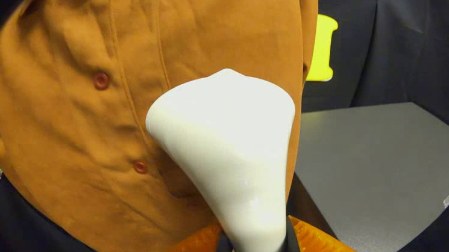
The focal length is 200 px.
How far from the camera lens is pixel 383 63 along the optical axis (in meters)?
0.680

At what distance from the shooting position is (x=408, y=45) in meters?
0.521

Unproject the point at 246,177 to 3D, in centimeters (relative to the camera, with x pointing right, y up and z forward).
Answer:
(1.2, -3.3, 10.7)

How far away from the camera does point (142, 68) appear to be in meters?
0.136

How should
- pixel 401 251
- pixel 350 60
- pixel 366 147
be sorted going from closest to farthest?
pixel 401 251 < pixel 366 147 < pixel 350 60

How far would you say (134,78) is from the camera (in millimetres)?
138

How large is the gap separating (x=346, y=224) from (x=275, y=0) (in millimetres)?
253

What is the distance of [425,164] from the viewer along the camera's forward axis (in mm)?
199

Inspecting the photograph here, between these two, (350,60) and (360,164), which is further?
(350,60)

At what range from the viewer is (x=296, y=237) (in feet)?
0.319

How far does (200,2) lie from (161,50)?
0.052m

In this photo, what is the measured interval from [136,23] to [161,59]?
0.136 ft

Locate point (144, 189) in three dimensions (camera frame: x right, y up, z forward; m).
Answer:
(-0.087, -0.074, 0.187)

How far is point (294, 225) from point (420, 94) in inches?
38.38

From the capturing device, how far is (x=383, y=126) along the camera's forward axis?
0.280 metres

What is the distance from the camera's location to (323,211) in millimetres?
168

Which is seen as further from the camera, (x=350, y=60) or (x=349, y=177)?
(x=350, y=60)
